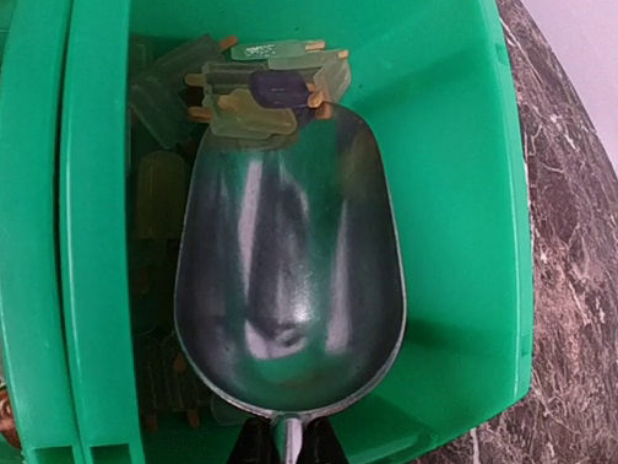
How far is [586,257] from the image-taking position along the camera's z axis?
302 mm

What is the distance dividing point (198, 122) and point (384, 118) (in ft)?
0.231

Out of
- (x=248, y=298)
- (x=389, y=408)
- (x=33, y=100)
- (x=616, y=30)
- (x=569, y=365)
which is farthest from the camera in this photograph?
(x=616, y=30)

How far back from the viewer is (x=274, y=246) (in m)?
0.117

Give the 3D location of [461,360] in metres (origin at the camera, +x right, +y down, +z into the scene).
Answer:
(0.050, 0.042, 0.128)

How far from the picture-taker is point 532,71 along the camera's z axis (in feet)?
1.079

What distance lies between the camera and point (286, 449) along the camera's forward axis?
7.8cm

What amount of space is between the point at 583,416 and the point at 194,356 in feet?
1.041

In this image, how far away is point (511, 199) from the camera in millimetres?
116

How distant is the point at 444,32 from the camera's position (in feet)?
0.415

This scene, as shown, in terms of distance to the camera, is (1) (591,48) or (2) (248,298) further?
(1) (591,48)

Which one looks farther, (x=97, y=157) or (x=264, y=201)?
(x=264, y=201)

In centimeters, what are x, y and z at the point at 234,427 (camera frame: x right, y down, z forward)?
(-2.5, 6.7, 13.2)

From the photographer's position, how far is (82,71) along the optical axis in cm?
5.7

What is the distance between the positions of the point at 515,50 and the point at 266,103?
30.0 cm

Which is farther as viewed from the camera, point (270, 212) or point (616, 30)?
point (616, 30)

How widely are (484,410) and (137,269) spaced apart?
11.9 cm

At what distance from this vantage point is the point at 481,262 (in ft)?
0.408

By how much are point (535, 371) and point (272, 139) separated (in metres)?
0.228

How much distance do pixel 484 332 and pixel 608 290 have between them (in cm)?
29.2

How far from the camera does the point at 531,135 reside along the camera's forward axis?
0.296 metres

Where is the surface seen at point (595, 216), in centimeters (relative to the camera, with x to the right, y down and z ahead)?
(26.5, -1.2, 32.8)

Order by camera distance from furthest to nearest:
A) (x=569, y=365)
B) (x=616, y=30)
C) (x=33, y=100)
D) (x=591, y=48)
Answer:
(x=591, y=48)
(x=616, y=30)
(x=569, y=365)
(x=33, y=100)
